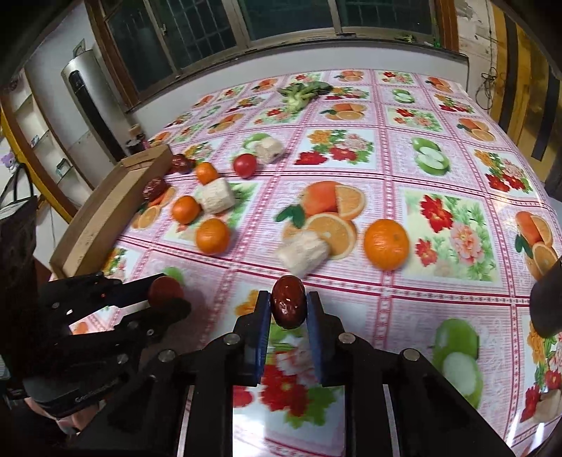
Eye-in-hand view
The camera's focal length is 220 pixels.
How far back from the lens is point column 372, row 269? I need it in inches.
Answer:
6.0 inches
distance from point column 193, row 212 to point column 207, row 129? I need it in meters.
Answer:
0.294 meters
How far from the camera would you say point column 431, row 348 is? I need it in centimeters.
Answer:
10.6 centimeters
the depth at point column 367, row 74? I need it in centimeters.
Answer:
41.2 centimeters
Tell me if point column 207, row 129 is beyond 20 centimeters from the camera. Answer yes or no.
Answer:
yes
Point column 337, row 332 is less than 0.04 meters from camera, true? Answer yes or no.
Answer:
no
